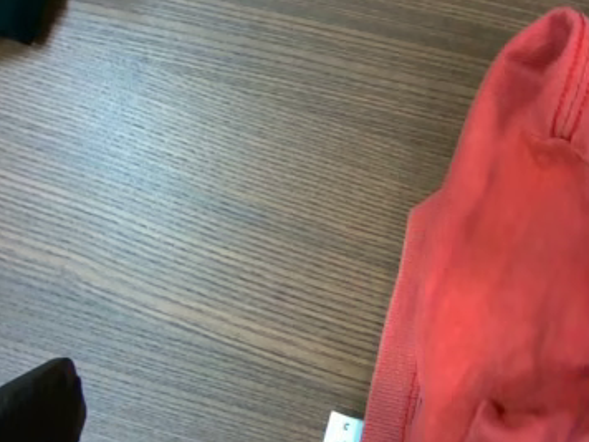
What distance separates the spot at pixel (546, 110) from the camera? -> 18.4 centimetres
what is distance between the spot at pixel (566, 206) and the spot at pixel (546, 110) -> 3.5 centimetres
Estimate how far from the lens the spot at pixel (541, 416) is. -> 18.4 centimetres
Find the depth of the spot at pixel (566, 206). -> 18.5 centimetres
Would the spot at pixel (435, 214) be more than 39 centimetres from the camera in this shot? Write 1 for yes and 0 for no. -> 0
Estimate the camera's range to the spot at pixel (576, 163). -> 18.3 centimetres
